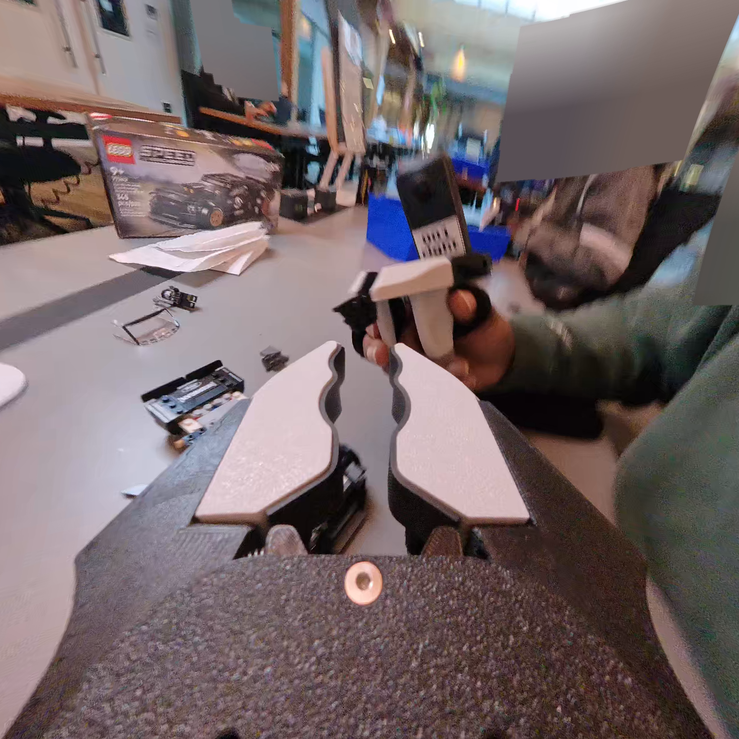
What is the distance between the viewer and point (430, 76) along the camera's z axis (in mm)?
4754

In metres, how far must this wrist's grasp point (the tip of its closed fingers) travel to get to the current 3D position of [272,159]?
0.555

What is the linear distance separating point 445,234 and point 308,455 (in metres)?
0.239

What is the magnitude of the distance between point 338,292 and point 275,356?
20.0 cm

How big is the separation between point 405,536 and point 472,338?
0.155 m

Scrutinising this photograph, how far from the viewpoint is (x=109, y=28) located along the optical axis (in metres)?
3.757

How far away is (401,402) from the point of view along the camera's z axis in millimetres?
96

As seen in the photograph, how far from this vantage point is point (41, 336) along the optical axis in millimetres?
283

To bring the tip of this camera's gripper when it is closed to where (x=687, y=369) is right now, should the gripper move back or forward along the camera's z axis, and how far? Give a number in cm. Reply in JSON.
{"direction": "forward", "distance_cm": 13.7}

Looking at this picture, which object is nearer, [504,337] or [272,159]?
[504,337]

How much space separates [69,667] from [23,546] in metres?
0.192

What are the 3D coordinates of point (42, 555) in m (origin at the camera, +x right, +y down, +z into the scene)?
(-0.171, 0.097, 0.162)

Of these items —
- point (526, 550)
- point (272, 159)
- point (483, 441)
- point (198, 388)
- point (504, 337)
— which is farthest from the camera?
point (272, 159)

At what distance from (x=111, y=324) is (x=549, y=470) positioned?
1.300ft

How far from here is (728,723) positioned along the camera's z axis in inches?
6.56

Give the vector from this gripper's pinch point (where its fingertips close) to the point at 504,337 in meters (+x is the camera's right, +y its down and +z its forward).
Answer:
(0.119, -0.018, 0.127)

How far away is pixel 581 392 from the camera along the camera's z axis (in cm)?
33.5

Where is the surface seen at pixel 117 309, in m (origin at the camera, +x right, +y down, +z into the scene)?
(-0.275, -0.066, 0.339)

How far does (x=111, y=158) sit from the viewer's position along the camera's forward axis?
41.1cm

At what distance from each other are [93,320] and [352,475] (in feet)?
1.035

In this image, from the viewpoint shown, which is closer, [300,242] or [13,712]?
[13,712]

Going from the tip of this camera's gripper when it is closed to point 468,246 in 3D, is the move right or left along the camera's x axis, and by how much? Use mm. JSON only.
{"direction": "right", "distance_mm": 85}

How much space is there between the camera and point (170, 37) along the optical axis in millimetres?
4398

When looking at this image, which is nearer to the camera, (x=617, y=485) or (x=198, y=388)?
(x=198, y=388)

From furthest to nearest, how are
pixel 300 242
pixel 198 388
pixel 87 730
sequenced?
pixel 300 242 → pixel 198 388 → pixel 87 730

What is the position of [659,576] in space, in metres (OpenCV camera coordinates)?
(0.204, 0.146, 0.218)

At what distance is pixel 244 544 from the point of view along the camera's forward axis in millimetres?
58
